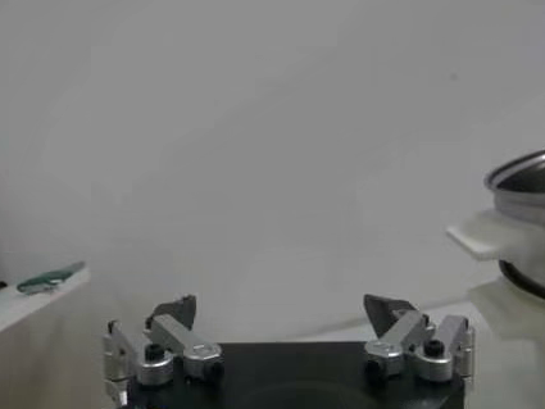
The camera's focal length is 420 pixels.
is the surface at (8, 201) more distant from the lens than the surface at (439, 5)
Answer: Yep.
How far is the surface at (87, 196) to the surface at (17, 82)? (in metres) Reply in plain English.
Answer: About 0.225 meters, straight-line.
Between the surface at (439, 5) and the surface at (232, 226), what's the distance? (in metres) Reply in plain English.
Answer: Roughly 0.436 meters in a straight line.
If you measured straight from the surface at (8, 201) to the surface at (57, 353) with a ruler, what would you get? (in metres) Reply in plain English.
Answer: It's about 0.284 meters.
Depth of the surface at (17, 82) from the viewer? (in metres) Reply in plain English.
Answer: 0.689 meters, roughly.
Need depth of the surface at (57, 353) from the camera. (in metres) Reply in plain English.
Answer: About 0.744 meters.
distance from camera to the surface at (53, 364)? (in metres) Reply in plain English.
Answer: Maybe 0.748 meters.
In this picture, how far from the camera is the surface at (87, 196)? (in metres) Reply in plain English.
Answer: Somewhere near 0.698 meters.
